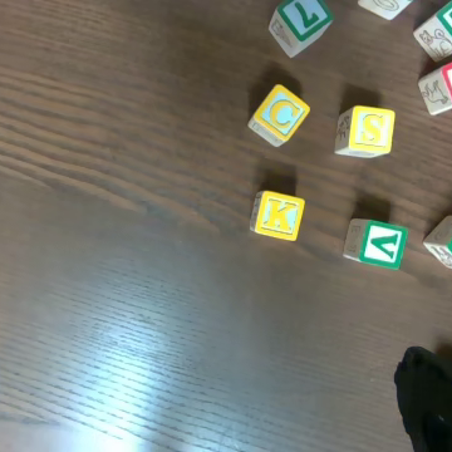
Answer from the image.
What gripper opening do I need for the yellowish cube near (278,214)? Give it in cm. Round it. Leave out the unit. 3
